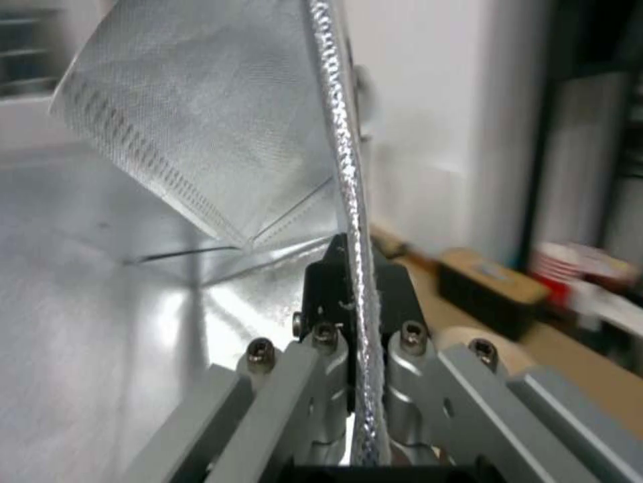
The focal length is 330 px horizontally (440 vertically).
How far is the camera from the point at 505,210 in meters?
0.790

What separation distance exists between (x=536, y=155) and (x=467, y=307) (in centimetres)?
31.3

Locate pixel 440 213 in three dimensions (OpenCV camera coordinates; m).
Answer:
(0.315, -0.063, 0.877)

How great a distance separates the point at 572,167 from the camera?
2.786 feet

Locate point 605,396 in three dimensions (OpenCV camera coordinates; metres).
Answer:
(0.478, 0.191, 0.555)

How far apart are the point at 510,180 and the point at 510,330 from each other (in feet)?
0.898

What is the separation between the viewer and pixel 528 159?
77.2cm

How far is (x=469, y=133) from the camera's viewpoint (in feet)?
2.467

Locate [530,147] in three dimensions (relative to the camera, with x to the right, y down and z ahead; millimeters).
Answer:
(488, -171, 765)

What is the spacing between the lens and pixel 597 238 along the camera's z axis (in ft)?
3.005

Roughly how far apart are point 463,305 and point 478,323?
0.149ft

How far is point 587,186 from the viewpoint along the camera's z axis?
2.935 feet

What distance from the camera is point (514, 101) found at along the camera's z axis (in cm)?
70.7

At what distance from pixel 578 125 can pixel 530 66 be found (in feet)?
0.728

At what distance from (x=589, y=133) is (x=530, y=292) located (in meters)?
0.435

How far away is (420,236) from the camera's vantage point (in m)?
0.952

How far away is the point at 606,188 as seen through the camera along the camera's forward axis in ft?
2.889

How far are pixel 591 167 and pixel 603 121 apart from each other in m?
0.091
